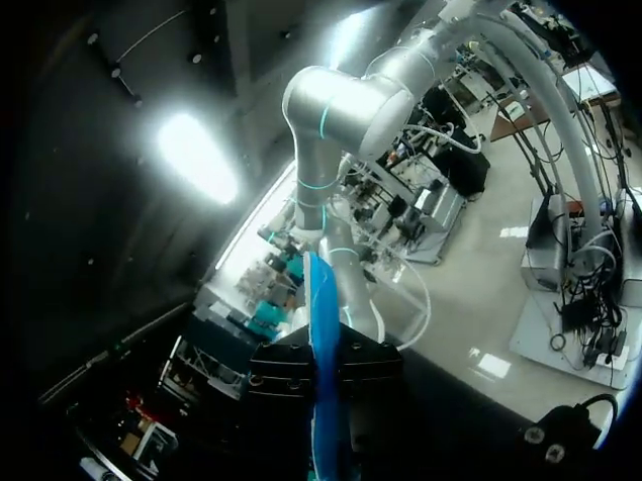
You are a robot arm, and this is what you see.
[INFO] point (x=343, y=129) distance from viewpoint: 0.27 m
[INFO] shallower of point (x=437, y=298) and point (x=224, y=150): Point (x=437, y=298)
[INFO] point (x=281, y=327) camera distance: 1.59 m
[INFO] sensor-to-point (x=274, y=178) distance: 5.76 m
[INFO] far object point (x=431, y=139) vs point (x=402, y=248): Point (x=402, y=248)
[INFO] distance from point (x=402, y=248) to point (x=281, y=327): 1.51 m
